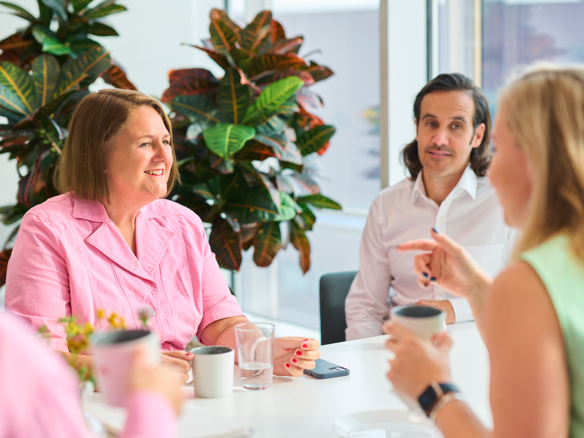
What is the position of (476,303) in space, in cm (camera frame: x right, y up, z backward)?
(42, -19, -140)

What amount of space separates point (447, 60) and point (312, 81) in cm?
95

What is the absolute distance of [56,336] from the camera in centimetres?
160

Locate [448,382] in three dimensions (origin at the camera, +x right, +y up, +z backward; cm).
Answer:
(27, -28, -108)

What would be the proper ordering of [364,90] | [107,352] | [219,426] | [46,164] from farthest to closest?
[364,90], [46,164], [219,426], [107,352]

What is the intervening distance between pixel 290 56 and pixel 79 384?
7.71 feet

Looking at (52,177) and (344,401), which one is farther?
(52,177)

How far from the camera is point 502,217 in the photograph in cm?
264

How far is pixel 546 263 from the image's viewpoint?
90cm

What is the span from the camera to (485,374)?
1.58 metres

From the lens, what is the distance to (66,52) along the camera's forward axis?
3033 millimetres

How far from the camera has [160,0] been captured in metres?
4.59

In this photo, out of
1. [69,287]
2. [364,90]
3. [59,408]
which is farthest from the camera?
[364,90]

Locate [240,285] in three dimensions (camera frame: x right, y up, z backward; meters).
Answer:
(-0.44, -0.57, -5.27)

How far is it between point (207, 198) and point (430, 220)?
1151 millimetres

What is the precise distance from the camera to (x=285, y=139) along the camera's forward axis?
3131mm

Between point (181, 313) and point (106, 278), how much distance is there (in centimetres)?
25

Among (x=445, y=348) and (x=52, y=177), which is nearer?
(x=445, y=348)

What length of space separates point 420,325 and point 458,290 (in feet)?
1.03

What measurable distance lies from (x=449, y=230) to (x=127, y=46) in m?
2.89

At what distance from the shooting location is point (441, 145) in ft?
8.48

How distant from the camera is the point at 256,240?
10.8 ft
